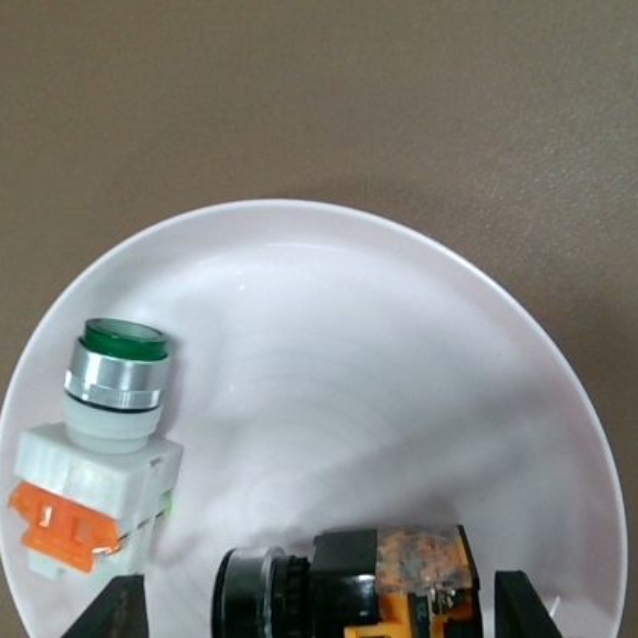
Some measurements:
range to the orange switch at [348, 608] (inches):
5.8
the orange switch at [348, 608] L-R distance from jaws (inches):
0.3 to the right
